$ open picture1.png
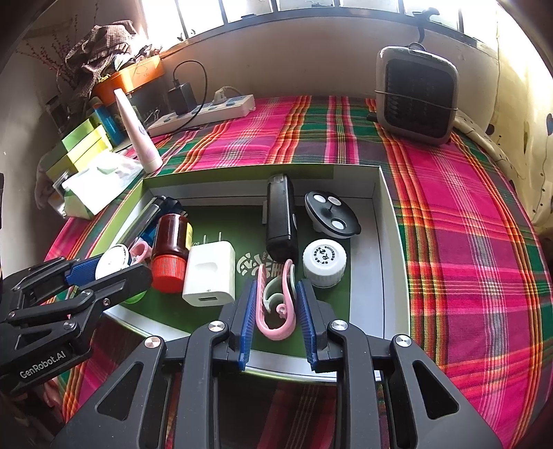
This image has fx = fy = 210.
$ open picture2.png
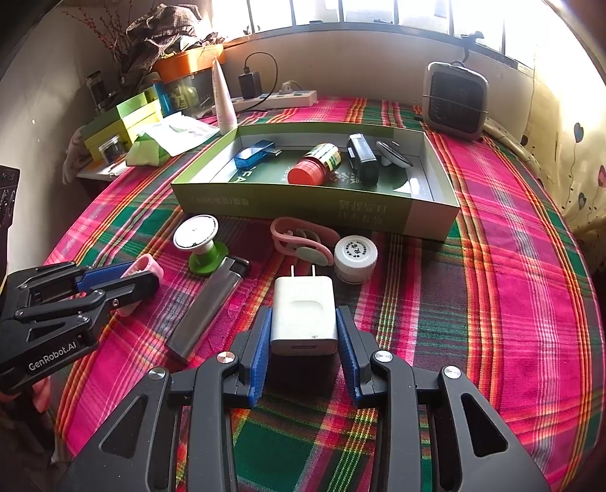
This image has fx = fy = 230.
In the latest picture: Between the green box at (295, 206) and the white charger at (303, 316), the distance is 9.0cm.
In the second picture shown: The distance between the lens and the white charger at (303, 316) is 11.1cm.
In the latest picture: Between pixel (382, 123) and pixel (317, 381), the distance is 38.3cm.
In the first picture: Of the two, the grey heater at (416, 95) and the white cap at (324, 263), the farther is the grey heater.
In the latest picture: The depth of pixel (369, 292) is 14.1cm.
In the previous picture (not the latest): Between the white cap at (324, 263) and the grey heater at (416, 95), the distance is 25.2cm.
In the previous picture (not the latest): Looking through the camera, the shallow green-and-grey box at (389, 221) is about 12.5cm away.
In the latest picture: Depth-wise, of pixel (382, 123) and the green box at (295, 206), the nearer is the green box at (295, 206).
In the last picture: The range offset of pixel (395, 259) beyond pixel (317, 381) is 4.6cm.
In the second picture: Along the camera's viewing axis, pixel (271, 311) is 11.7cm out.
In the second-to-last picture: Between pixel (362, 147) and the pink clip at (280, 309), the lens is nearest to the pink clip at (280, 309).
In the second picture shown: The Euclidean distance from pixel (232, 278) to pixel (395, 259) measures 11.2cm.
